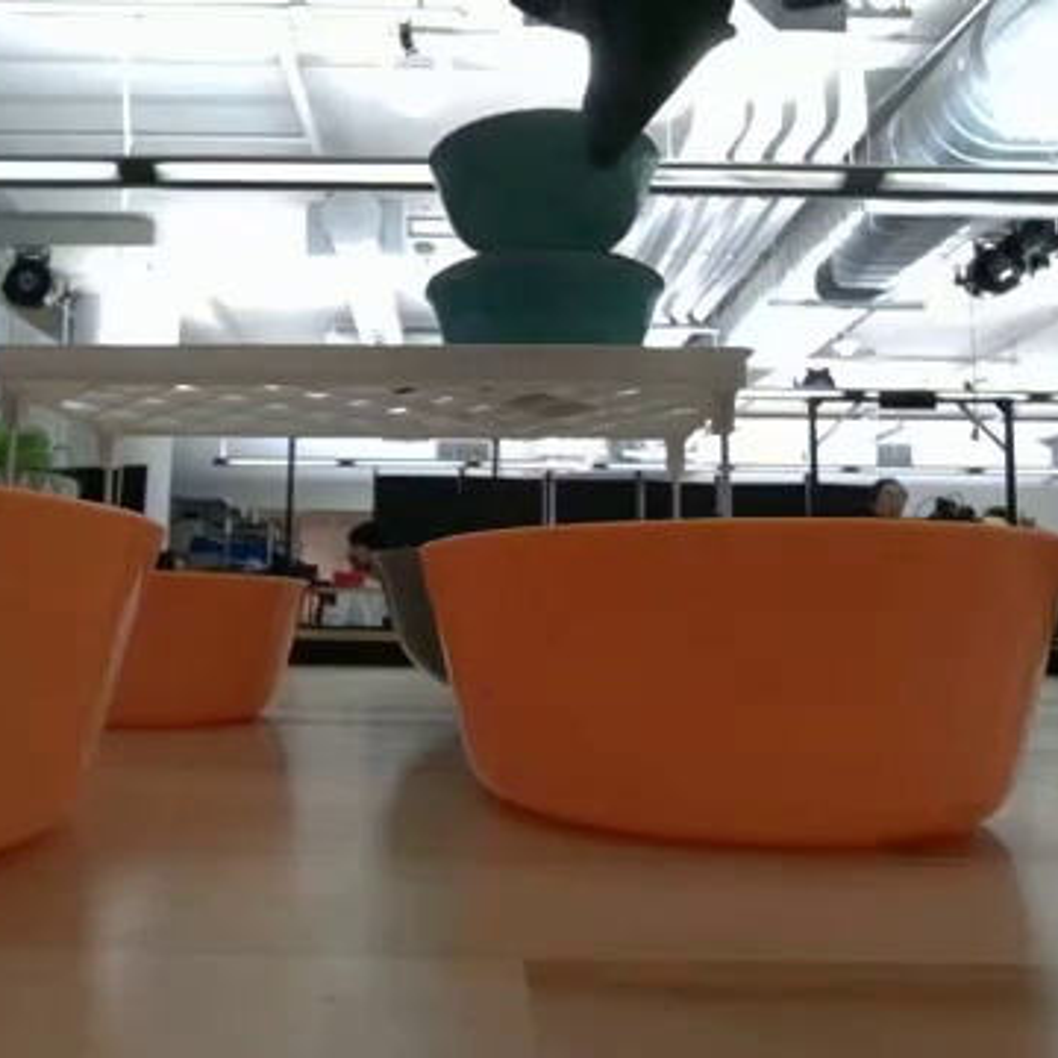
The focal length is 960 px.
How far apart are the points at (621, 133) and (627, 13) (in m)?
0.050
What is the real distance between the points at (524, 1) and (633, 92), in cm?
11.1
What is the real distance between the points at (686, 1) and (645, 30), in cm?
2.1
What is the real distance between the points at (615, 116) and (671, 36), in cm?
4.2
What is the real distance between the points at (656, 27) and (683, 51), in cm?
1.6
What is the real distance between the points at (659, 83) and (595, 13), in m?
0.044
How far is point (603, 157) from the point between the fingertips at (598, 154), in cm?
0.4
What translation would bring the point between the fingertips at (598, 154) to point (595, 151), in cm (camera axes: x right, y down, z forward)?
-0.2, 0.1, -0.6
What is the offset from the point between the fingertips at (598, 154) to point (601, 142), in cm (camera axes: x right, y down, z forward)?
0.0, -0.3, -0.7
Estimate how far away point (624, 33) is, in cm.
42.9
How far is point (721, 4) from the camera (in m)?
0.418
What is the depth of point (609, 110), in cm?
43.9
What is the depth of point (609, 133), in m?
0.446
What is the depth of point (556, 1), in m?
0.508
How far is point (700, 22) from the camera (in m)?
0.426
